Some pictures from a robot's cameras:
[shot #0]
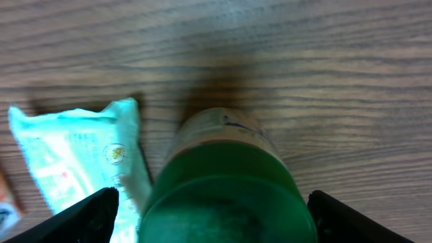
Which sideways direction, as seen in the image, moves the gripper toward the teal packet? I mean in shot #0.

left

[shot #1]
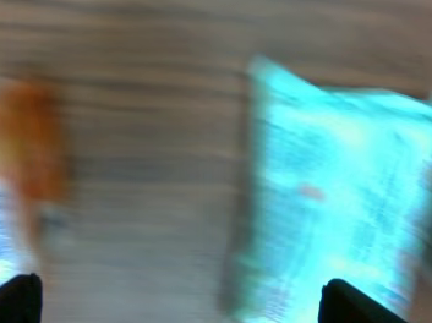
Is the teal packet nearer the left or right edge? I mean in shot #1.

right

